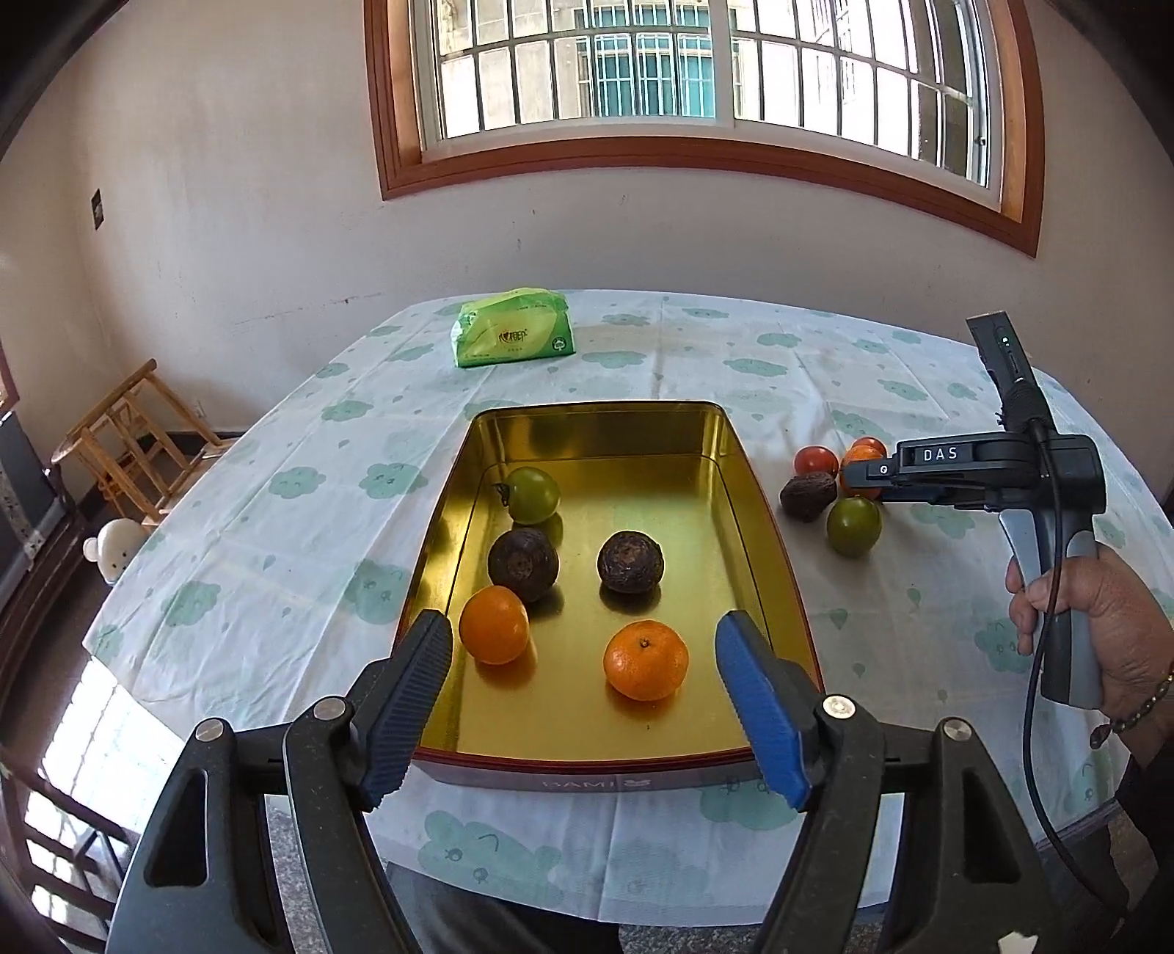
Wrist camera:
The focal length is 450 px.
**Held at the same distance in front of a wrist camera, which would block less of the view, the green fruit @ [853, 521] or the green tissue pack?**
the green fruit

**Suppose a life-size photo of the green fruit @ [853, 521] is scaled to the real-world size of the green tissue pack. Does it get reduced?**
no

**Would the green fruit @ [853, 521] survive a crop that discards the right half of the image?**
no

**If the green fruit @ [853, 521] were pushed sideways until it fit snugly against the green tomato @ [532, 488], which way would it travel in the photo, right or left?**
left

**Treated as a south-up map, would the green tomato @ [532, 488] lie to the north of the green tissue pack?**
yes

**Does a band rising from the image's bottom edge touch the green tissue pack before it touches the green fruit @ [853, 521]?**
no

